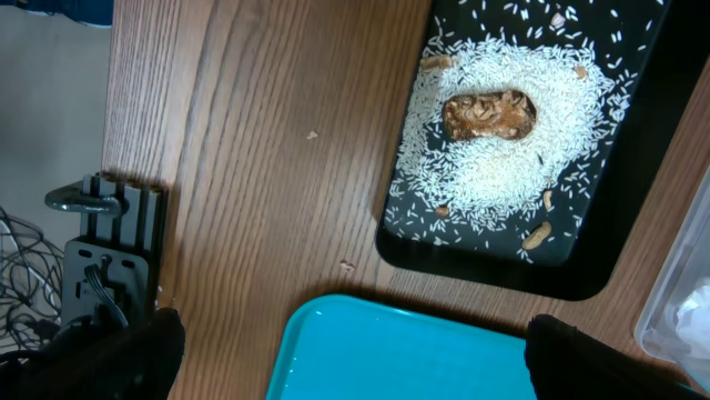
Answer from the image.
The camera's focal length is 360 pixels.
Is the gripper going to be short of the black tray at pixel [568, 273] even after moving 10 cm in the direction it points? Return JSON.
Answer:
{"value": true}
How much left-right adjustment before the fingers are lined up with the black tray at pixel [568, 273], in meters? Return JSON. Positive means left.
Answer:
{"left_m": -0.183}
